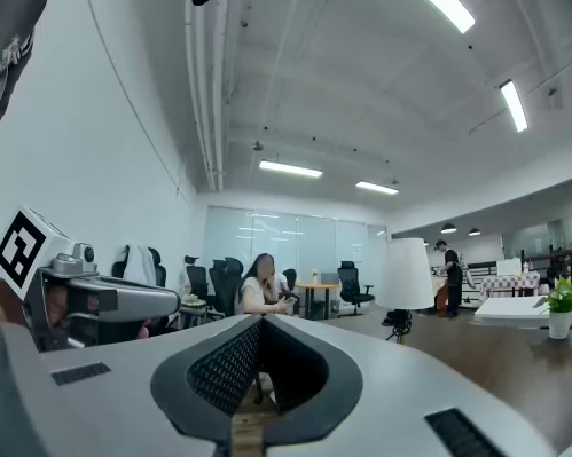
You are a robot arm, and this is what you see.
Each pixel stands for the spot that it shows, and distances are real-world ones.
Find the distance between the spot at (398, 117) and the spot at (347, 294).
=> 3.430 m
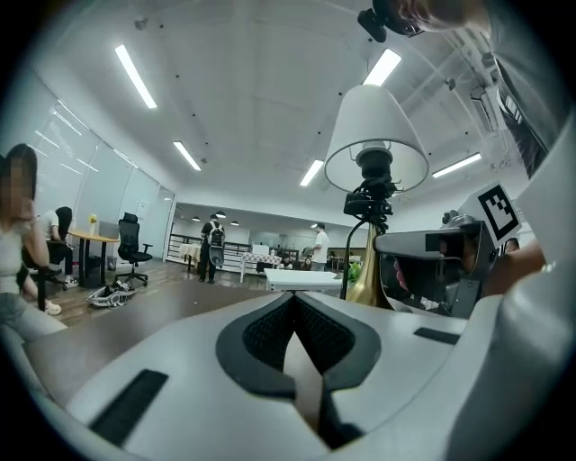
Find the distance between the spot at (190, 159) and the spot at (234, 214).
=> 2.632 m
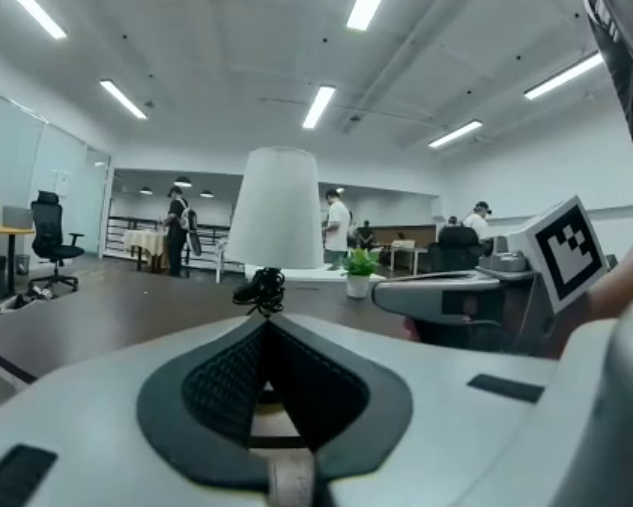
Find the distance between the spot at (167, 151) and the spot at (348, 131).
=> 4.051 m
